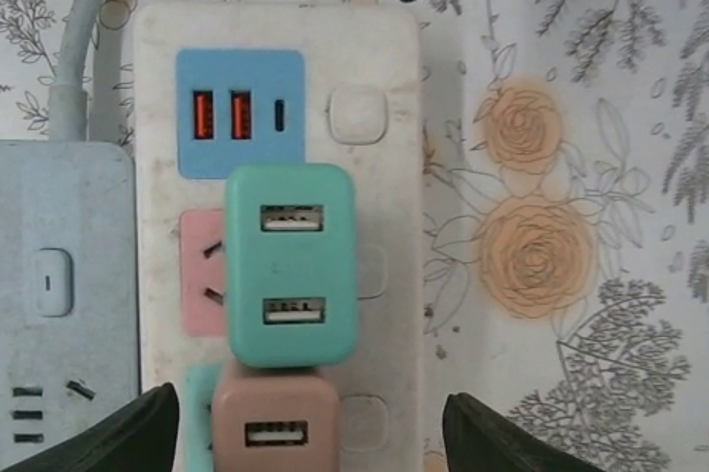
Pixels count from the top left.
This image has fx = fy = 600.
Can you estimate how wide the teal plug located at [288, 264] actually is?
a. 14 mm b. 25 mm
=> b
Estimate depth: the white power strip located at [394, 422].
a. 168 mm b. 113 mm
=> a
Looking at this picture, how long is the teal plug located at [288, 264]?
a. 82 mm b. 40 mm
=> b
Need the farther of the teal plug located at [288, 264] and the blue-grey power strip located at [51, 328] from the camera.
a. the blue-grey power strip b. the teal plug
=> a
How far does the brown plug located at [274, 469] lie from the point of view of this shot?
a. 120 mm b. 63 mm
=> a
